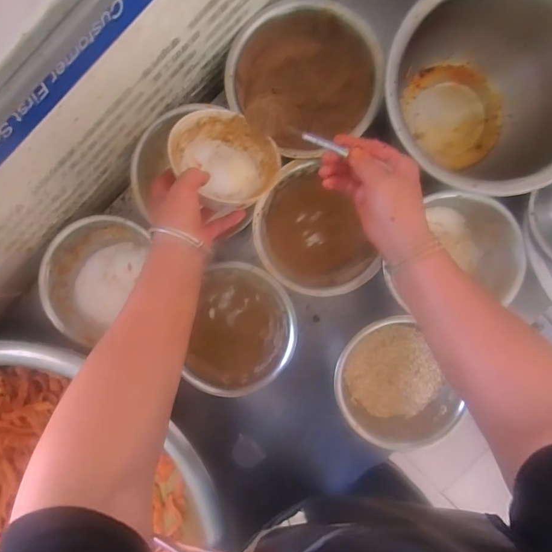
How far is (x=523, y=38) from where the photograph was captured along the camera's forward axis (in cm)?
54.4

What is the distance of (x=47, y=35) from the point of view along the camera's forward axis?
289 mm

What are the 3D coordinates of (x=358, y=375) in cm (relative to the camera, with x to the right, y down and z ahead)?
(12.8, 15.5, 62.6)

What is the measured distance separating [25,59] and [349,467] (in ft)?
2.225

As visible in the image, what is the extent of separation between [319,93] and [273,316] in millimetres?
346

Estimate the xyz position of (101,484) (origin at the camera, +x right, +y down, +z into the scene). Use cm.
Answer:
(-11.5, 13.7, 25.9)

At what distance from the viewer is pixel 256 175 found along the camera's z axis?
511 mm

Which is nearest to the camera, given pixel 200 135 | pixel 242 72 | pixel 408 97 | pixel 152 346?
pixel 152 346

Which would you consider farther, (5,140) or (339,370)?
(339,370)

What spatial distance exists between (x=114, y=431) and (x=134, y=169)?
14.85 inches

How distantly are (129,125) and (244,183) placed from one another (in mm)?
162

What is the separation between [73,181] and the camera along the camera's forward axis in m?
0.493

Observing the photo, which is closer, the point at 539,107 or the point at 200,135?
the point at 200,135

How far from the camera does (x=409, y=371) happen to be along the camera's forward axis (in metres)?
0.631

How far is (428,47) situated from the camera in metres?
0.582

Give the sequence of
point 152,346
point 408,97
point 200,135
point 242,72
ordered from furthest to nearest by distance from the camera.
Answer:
point 408,97, point 242,72, point 200,135, point 152,346

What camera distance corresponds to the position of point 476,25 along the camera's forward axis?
0.555 metres

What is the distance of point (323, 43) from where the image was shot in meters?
0.547

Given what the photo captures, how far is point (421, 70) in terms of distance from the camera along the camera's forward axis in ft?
2.018

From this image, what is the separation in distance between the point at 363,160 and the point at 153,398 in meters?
0.303

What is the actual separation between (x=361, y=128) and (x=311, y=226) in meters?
0.164

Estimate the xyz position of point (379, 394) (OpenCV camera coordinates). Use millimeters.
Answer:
(160, 183, 627)

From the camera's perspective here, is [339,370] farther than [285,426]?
No
